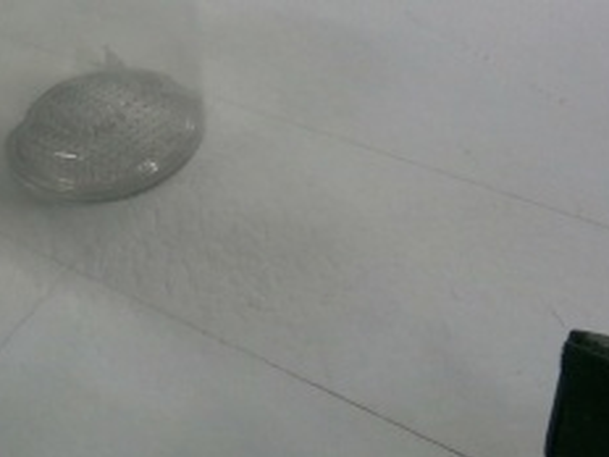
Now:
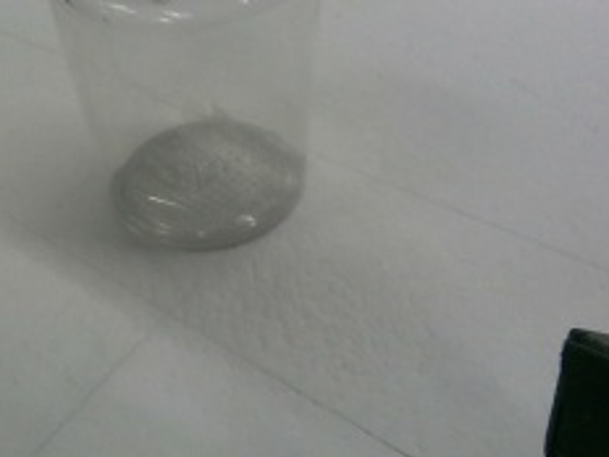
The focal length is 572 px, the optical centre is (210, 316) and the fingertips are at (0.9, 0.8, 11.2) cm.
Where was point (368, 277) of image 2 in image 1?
[271, 214]
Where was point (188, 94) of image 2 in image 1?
[80, 43]
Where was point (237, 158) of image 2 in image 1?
[134, 106]
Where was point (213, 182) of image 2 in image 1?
[111, 132]
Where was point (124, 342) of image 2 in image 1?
[26, 300]
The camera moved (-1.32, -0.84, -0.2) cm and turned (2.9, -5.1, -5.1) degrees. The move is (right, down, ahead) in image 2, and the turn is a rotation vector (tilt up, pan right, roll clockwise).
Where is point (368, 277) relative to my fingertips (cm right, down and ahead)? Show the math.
Match in image 1: (271, 214)
Lens distortion: small
Without the rotation = (271, 214) rotated by (-2.9, 5.1, 5.1) degrees = (330, 250)
Parallax in x = 330 − 368 = -38 px
Pixels from centre = 330 − 210 = 120 px
Depth = (focal length × move right − pixels from centre × move ahead) ÷ parallax = (572 × (-1.32) − 120 × (-0.2)) ÷ (-38) = (-755.04 − (-24)) ÷ (-38) = -731.04 ÷ (-38) = 19.2 cm
Right of the camera = (x − centre x) × depth ÷ focal length = (368 − 210) × 19.2 ÷ 572 = 5.3 cm
Down from the camera = (y − centre y) × depth ÷ focal length = (277 − 316) × 19.2 ÷ 572 = -1.3 cm
From the fingertips = (right, down, depth) − fingertips = (5.3, -1.3, 19.2) − (0.9, 0.8, 11.2) = (4.4, -2.1, 8.0) cm
Between the fingers? no
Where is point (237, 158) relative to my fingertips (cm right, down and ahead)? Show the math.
Match in image 1: (134, 106)
Lens distortion: small
Without the rotation = (134, 106) rotated by (-2.9, 5.1, 5.1) degrees = (203, 136)
Parallax in x = 203 − 237 = -34 px
Pixels from centre = 203 − 210 = -7 px
Depth = (focal length × move right − pixels from centre × move ahead) ÷ parallax = (572 × (-1.32) − (-7) × (-0.2)) ÷ (-34) = (-755.04 − 1.4) ÷ (-34) = -756.44 ÷ (-34) = 22.2 cm
Right of the camera = (x − centre x) × depth ÷ focal length = (237 − 210) × 22.2 ÷ 572 = 1.0 cm
Down from the camera = (y − centre y) × depth ÷ focal length = (158 − 316) × 22.2 ÷ 572 = -6.1 cm
From the fingertips = (right, down, depth) − fingertips = (1.0, -6.1, 22.2) − (0.9, 0.8, 11.2) = (0.1, -6.9, 11.0) cm
Between the fingers? no
